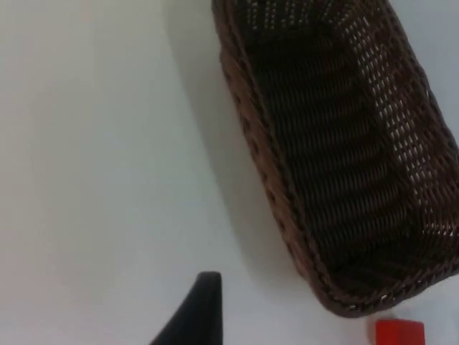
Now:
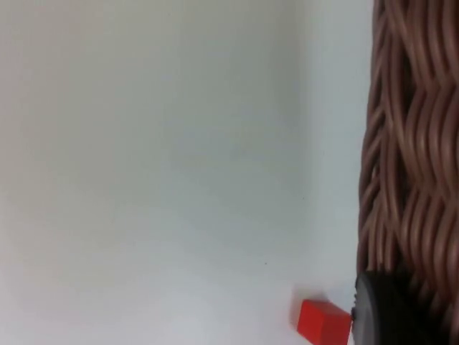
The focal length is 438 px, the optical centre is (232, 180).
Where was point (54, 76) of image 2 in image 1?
[166, 134]
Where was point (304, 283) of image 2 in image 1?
hidden
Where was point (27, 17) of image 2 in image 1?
[148, 99]
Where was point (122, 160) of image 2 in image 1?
[215, 191]
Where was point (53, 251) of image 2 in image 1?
[170, 259]
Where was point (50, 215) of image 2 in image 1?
[167, 231]
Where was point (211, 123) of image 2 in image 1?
hidden
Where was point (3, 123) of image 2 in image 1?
[135, 166]
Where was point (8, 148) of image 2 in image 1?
[138, 182]
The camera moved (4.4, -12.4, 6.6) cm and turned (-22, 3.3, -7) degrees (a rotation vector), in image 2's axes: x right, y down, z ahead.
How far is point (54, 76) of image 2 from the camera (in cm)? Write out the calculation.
In image 1: (166, 134)
Lens distortion: small
With the camera's turn undone = (166, 134) rotated by (22, -3.3, 7) degrees = (148, -65)
Disparity in y = -65 − 76 = -141 px
Pixels from centre = -65 − 180 = -245 px
Depth = (focal length × move down − pixels from centre × move ahead) ÷ disparity = (438 × (-12.4) − (-245) × 6.6) ÷ (-141) = (-5431.2 − (-1617)) ÷ (-141) = -3814.2 ÷ (-141) = 27.1 cm
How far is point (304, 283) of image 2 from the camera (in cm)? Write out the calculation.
In image 1: hidden, so can't triangulate
Depth by eye ≈ 36.0 cm
